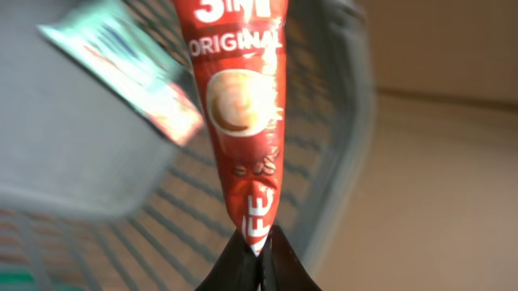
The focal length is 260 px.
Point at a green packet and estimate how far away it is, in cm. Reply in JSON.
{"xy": [98, 33], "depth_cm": 25.4}
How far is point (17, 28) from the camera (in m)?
0.230
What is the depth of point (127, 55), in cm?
28.3
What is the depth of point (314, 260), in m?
0.279
